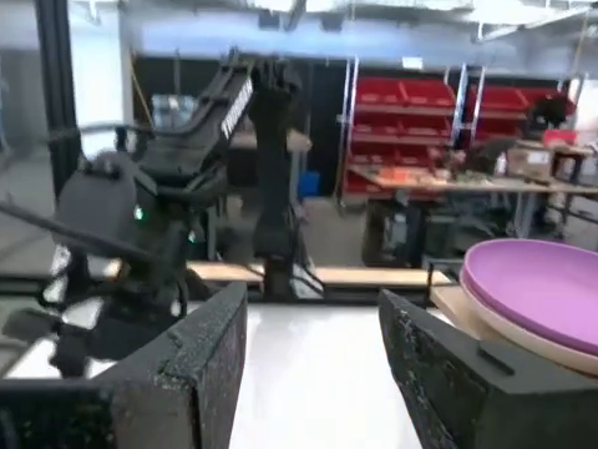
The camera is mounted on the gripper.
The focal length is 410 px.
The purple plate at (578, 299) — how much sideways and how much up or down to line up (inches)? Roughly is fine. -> 12 to the right and 6 down
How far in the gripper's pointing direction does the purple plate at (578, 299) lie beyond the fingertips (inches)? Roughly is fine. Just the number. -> 10
